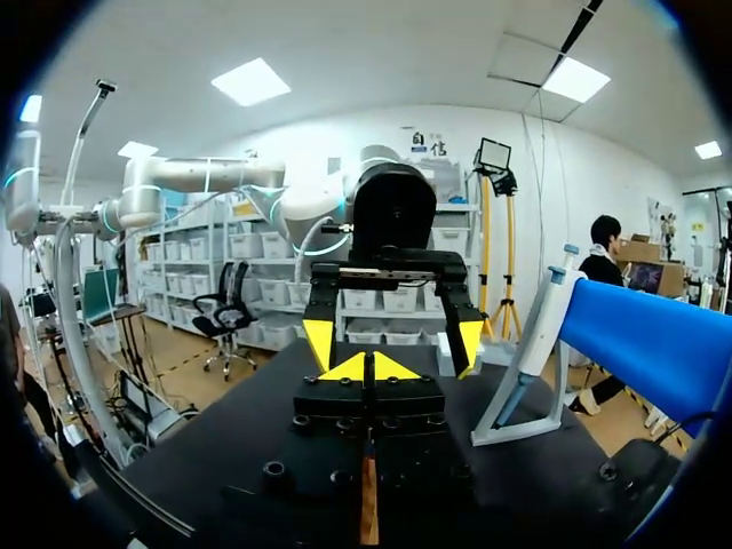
Q: In this image, which is closer: the spot at pixel (534, 276) or the spot at pixel (448, 248)?
A: The spot at pixel (448, 248).
Q: In this image, which is closer: the spot at pixel (216, 192) or the spot at pixel (386, 342)?
A: The spot at pixel (216, 192).
Q: In this image, which is closer: the spot at pixel (225, 117) or the spot at pixel (268, 178)?
A: The spot at pixel (268, 178).
Q: Range to the spot at pixel (530, 145) in m?
A: 2.0 m.
Q: Measure the spot at pixel (216, 192) to the spot at pixel (530, 145), straight line. (Unit: m)
A: 2.9 m.
Q: The spot at pixel (448, 248) to the spot at pixel (534, 276), how far in m?
A: 1.2 m.
Q: distance the spot at pixel (225, 117) and the spot at pixel (386, 342)
(Unit: m)
A: 3.1 m.
